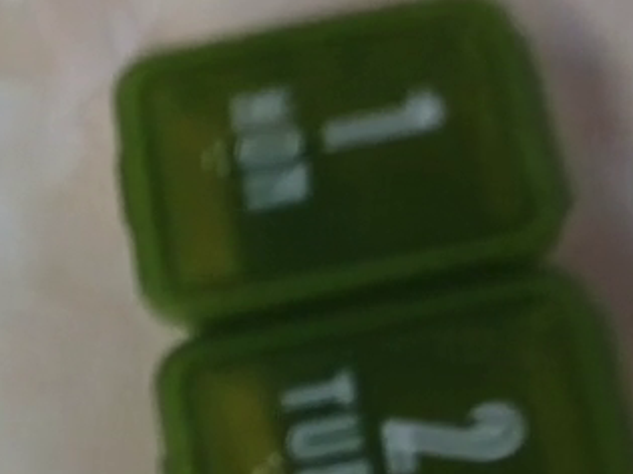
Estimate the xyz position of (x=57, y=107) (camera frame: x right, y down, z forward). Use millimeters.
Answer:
(-32, -16, 127)

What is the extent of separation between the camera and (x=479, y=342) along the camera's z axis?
8.8 centimetres

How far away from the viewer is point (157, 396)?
0.092 metres

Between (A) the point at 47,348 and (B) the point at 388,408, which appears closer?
(B) the point at 388,408

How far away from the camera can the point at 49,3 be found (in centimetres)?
13.1

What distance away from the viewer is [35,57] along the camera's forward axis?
12.9cm

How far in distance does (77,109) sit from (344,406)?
5.9cm

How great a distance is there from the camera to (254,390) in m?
0.089

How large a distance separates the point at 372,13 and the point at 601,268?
0.040 metres

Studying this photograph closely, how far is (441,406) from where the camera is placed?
0.285 ft

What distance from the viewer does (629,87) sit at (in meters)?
0.120

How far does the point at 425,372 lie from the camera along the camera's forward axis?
0.088 meters

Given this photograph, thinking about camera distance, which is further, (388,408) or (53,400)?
(53,400)

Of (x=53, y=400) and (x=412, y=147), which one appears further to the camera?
(x=53, y=400)

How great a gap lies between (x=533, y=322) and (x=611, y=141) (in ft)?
0.128

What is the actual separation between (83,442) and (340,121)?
0.159ft

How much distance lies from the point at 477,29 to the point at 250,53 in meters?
0.022

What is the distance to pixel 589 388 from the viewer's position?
0.285 ft

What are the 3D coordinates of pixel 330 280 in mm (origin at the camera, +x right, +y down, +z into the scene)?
(1, 4, 91)

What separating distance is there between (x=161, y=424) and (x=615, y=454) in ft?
0.132

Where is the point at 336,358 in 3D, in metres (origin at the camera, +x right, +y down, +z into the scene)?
(0.002, 0.011, 0.089)
